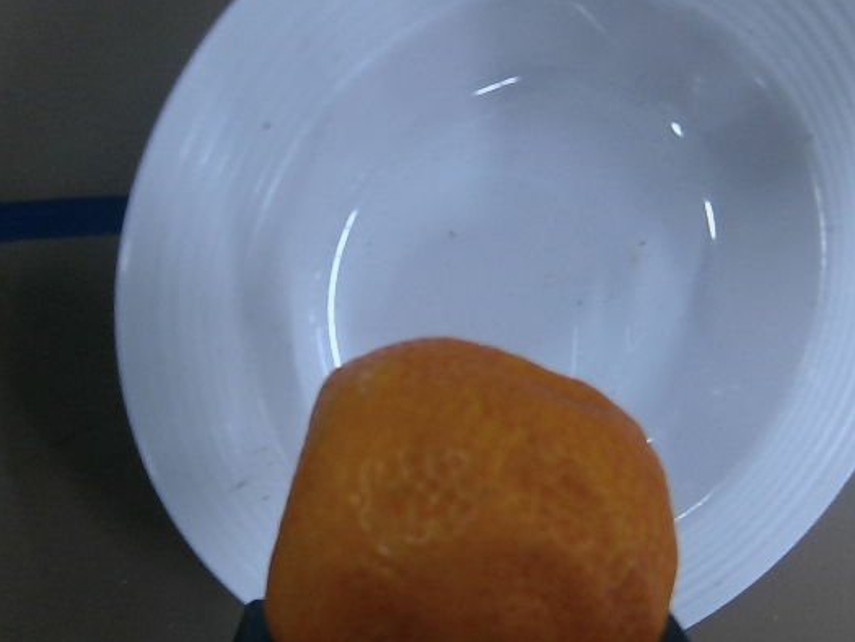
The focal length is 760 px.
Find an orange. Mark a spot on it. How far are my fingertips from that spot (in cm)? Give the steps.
Where the fingertips would meet: pixel (450, 635), depth ≈ 16.0 cm
Orange: pixel (473, 572), depth ≈ 11.7 cm
Ahead = object depth - fingertip depth = 11.7 - 16.0 = -4.3 cm
Right of the fingertips ≈ 0.0 cm
Down from the fingertips ≈ -2.5 cm
Straight-line distance = √(ahead² + right² + down²) = √((-4.3)² + 0.0² + (-2.5)²) = 5.0 cm
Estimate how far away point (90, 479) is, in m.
0.218
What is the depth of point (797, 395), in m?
0.226
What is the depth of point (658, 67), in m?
0.196
